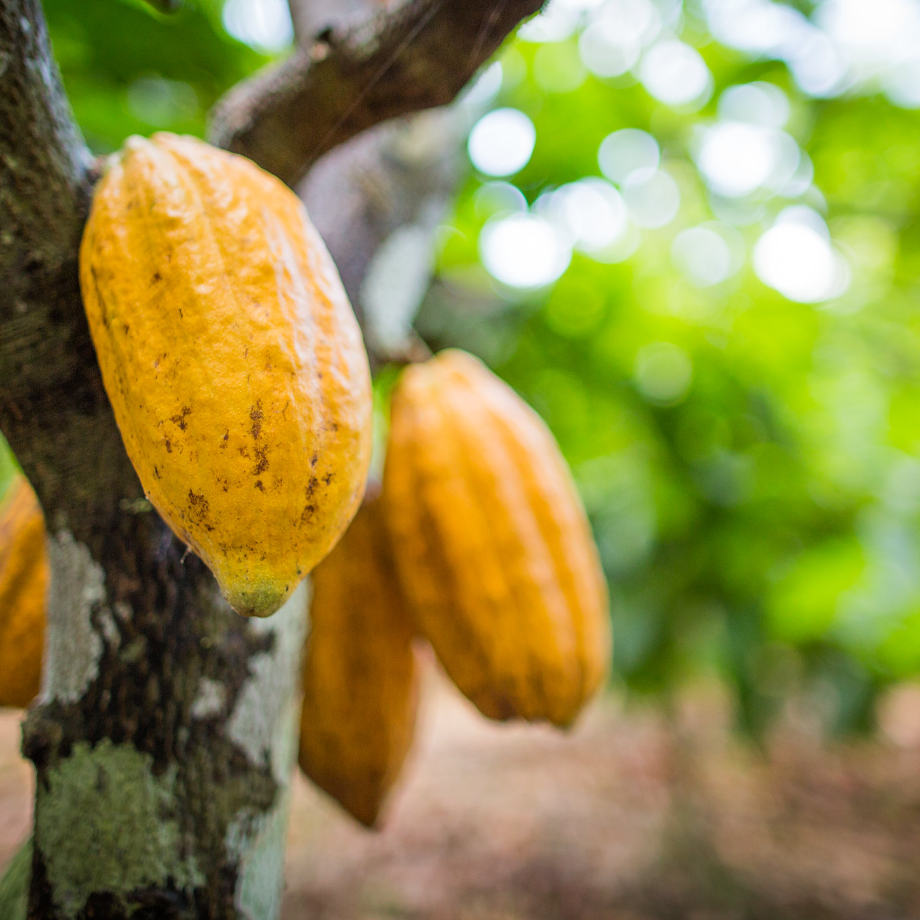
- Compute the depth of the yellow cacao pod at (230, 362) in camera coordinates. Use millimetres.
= 289
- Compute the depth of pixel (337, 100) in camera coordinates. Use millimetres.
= 391
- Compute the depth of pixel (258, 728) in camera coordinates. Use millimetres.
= 381
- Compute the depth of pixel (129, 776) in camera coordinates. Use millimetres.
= 349
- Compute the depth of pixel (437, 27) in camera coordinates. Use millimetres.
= 356
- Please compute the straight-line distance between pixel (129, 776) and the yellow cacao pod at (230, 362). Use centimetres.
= 18
